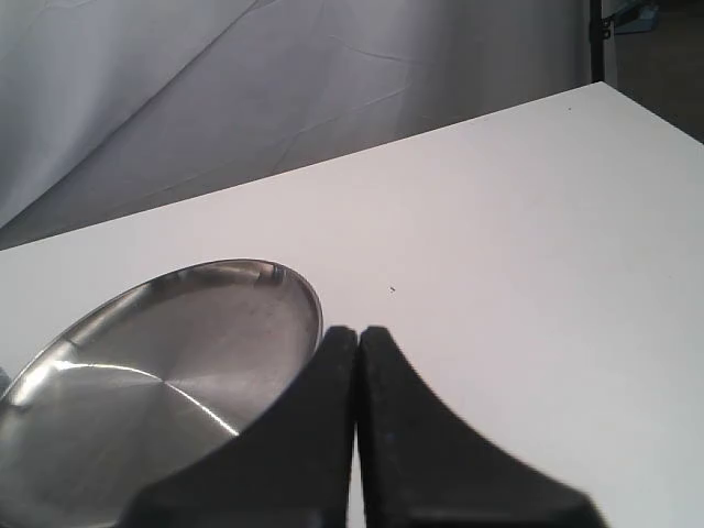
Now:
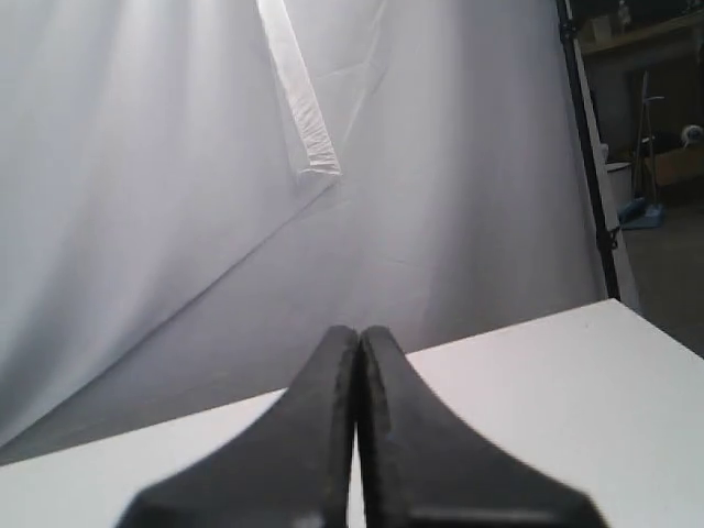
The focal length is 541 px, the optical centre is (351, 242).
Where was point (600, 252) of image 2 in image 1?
[590, 43]
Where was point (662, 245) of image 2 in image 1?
[652, 51]
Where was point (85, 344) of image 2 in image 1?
[44, 146]
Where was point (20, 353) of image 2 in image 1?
out of view
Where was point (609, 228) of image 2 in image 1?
[604, 16]
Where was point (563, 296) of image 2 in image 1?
[546, 94]
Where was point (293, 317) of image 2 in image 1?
[262, 118]
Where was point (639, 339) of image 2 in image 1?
[622, 120]
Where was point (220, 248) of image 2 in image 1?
[176, 37]
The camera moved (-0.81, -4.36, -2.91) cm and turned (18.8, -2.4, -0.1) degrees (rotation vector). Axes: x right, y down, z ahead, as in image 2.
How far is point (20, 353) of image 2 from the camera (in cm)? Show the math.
In image 1: out of view, so can't triangulate
Estimated depth ≈ 118.5 cm
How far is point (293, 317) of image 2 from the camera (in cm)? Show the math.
In image 1: (262, 118)
Lens distortion: small
With the camera's turn undone = (262, 118) rotated by (-18.8, 2.4, 0.1) degrees = (287, 298)
Disparity in y = 298 − 317 = -19 px
Pixels from centre = 298 − 242 = 56 px
Depth = (focal length × move down − pixels from centre × move ahead) ÷ disparity = (541 × (-4.36) − 56 × (-2.91)) ÷ (-19) = (-2358.76 − (-162.96)) ÷ (-19) = -2195.8 ÷ (-19) = 115.6 cm
